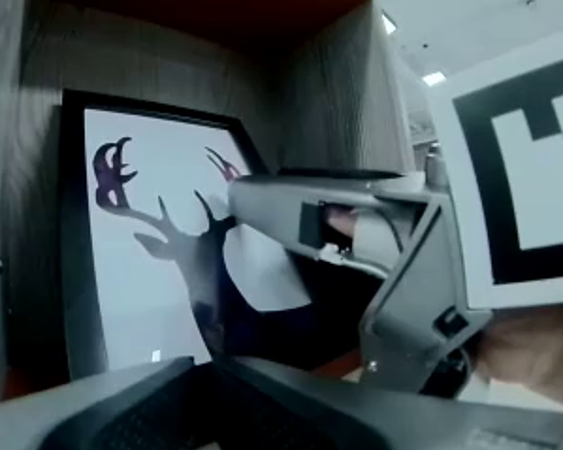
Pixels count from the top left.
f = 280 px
**Question:** Between the spot at (285, 100) and the spot at (194, 102), what's the distance in inches?
**Answer:** ~4.0 inches

**Question:** Depth reading at the spot at (317, 136) in inches?
**Answer:** ~10.3 inches

**Question:** Give me the direct distance from the spot at (147, 317) to the spot at (441, 63). Measure in inches.
**Answer:** ~153.8 inches

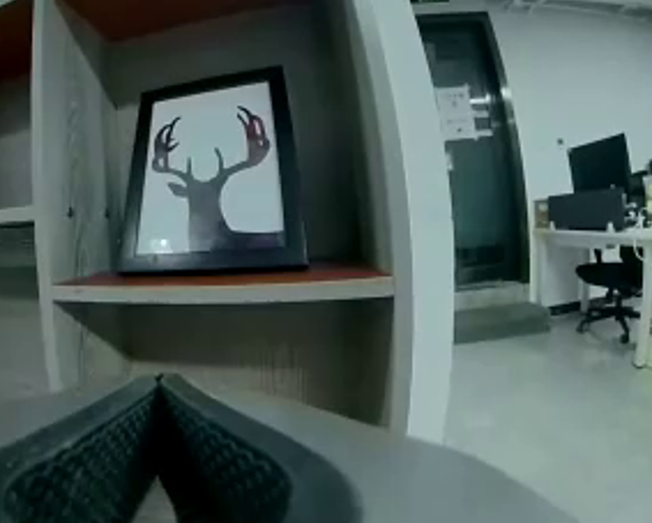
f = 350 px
**Question:** Between the spot at (291, 273) and the spot at (332, 171), what's the distance in inches?
**Answer:** ~5.0 inches

**Question:** Depth reading at the spot at (466, 157) in inches?
**Answer:** ~115.0 inches

**Question:** Give me the direct distance from the spot at (1, 282) to the spot at (109, 123). Measure in inches.
**Answer:** ~10.6 inches

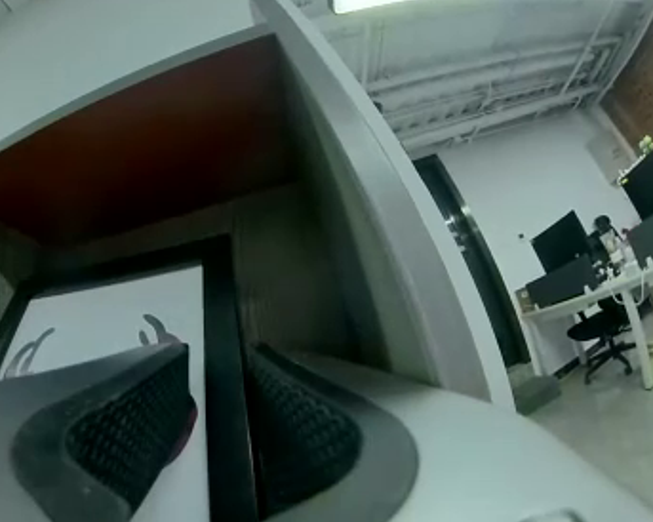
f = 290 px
**Question:** Between the spot at (113, 25) and the spot at (6, 315), what's the distance in inches?
**Answer:** ~22.1 inches

**Question:** Depth reading at the spot at (46, 162) in inches?
**Answer:** ~4.1 inches

**Question:** Give me the direct distance from the spot at (82, 305) to the spot at (37, 315). Measure in inches.
**Answer:** ~1.4 inches

